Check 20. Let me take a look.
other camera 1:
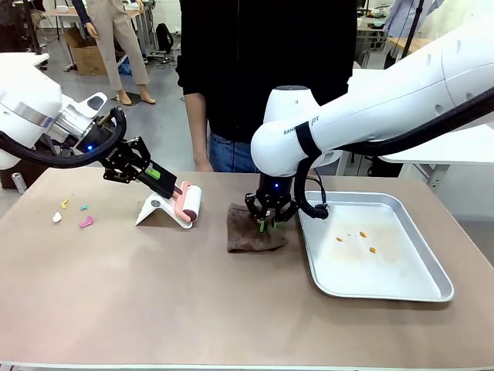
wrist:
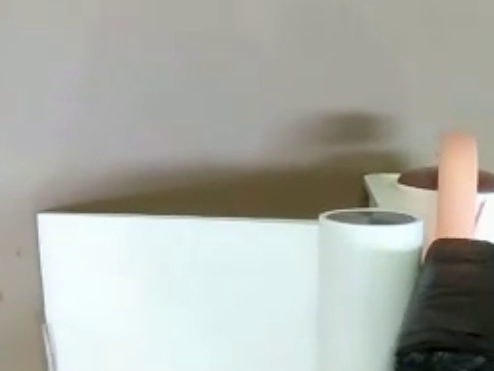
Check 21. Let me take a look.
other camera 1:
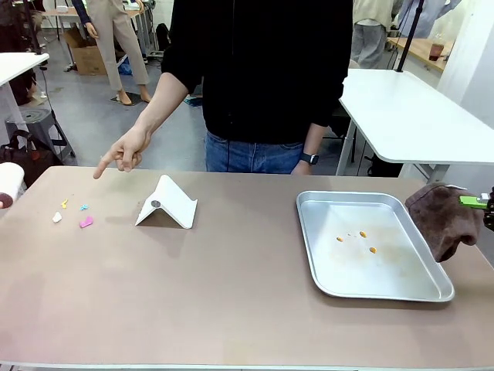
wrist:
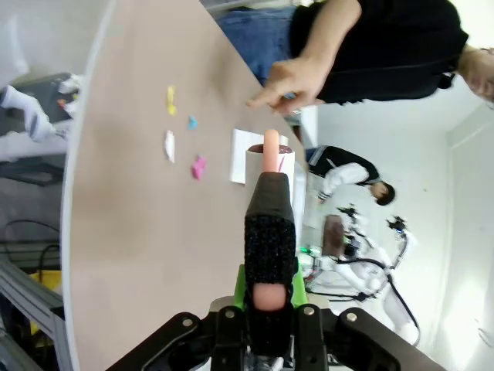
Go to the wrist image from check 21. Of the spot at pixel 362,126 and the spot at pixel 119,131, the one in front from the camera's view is the spot at pixel 119,131.
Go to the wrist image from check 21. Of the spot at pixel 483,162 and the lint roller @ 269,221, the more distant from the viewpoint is the spot at pixel 483,162.
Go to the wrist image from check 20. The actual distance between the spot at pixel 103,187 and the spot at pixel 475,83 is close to 17.2 cm.
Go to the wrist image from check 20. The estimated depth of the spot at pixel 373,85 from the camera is 26.6 cm.
